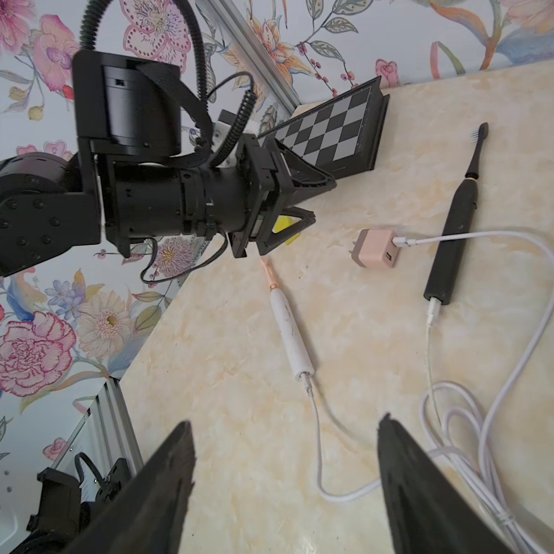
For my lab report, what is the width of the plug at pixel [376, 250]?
Around 0.052 m across.
